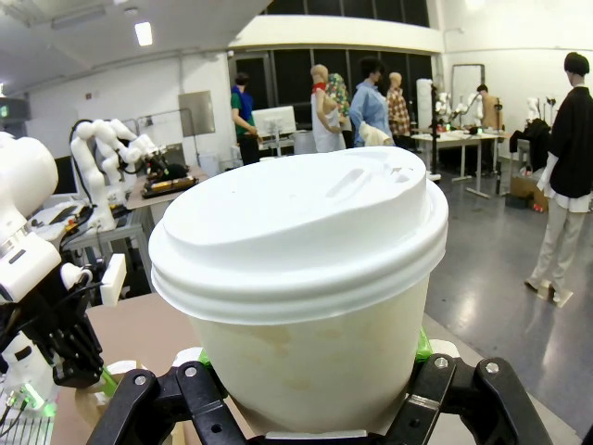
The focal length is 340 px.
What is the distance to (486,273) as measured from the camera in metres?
2.499

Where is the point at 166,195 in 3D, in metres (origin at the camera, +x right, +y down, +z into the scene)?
(-0.837, -0.229, 2.056)

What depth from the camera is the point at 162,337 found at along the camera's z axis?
2.493 ft

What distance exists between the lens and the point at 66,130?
5031 millimetres

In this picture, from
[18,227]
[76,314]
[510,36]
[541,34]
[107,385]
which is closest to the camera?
[18,227]

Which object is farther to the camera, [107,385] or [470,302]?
[470,302]

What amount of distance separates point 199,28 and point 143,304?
15.075 ft

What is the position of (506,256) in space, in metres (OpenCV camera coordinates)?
(1.949, 0.238, 2.707)

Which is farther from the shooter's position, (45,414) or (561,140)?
(561,140)

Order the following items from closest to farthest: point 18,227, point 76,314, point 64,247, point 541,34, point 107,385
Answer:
point 18,227 < point 76,314 < point 107,385 < point 64,247 < point 541,34

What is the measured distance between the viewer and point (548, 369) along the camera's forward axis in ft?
4.709

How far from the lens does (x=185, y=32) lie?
421.1cm

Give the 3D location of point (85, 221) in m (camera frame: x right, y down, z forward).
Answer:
(-1.497, -0.068, 2.073)

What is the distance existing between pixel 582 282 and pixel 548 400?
145.2cm

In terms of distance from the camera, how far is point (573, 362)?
140.9cm

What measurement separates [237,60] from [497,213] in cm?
515.7

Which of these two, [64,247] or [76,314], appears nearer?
[76,314]

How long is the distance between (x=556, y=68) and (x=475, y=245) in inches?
158.55

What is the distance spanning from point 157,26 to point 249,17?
1.263 meters

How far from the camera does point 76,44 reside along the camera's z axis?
3.137 m

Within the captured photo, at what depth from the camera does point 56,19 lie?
2104 millimetres

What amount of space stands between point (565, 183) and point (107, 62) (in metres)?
6.433

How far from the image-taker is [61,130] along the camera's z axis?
16.361 feet
